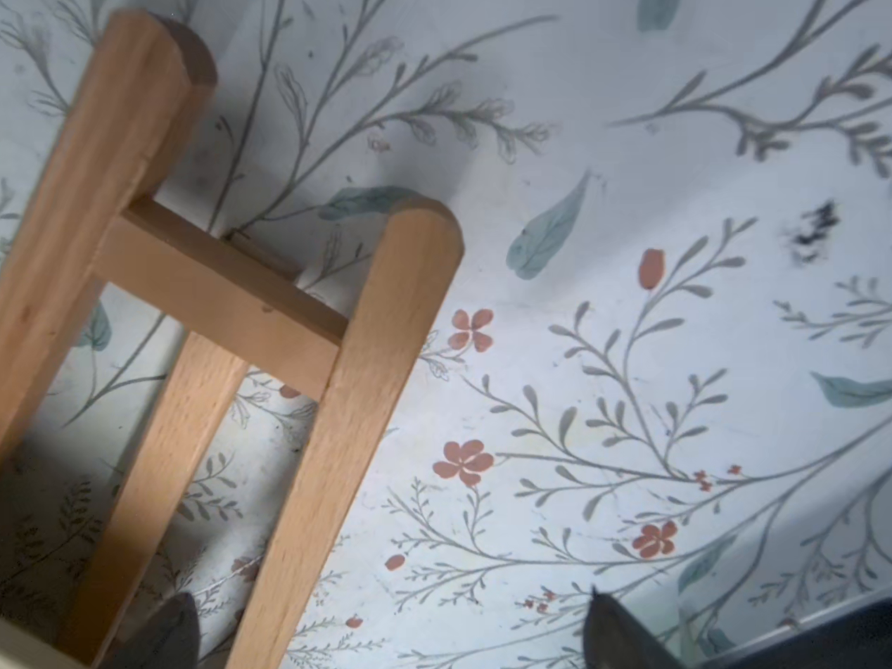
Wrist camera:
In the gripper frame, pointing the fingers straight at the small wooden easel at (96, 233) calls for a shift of 7.2cm left and 6.1cm up.
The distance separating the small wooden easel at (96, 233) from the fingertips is 10.7cm.
